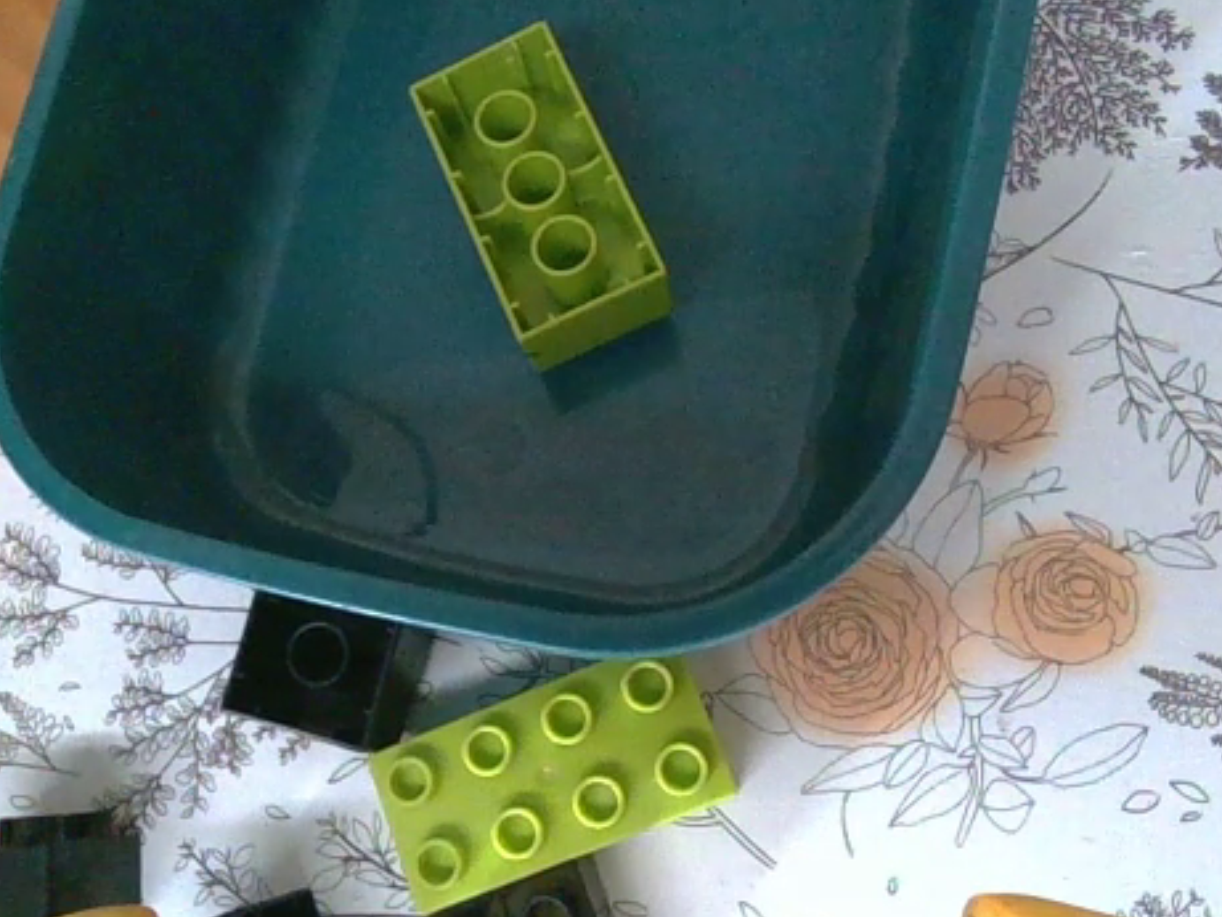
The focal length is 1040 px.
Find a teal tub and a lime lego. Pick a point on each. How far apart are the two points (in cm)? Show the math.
Teal tub: at (942, 324), depth ~ 14.6 cm
Lime lego: at (547, 775), depth ~ 19.2 cm
Difference in the image plane ~ 9.2 cm
Depth difference = 19.2 - 14.6 = 4.6 cm
Distance = sqrt(difference in the image plane**2 + depth difference**2) = sqrt(9.2**2 + 4.6**2) = 10.3 cm
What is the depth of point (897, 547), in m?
0.207
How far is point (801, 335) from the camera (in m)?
0.214
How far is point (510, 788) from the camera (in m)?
0.193
